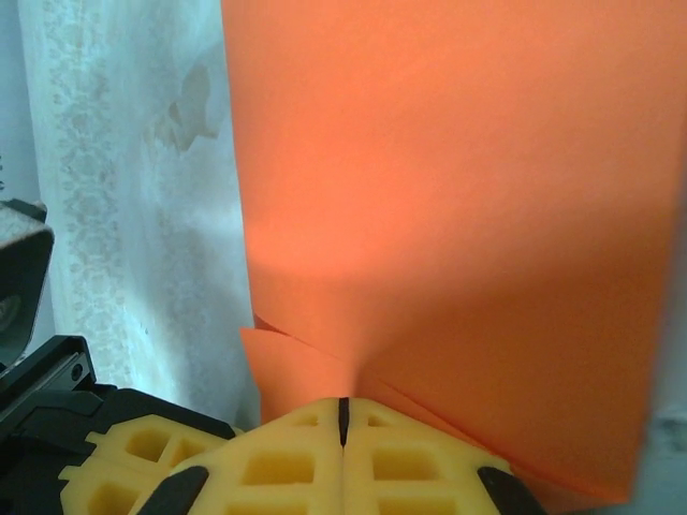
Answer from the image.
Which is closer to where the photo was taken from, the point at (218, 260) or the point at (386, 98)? The point at (386, 98)
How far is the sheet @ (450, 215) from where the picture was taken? Approximately 7.2 centimetres
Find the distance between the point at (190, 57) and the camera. Approximately 14.9 centimetres
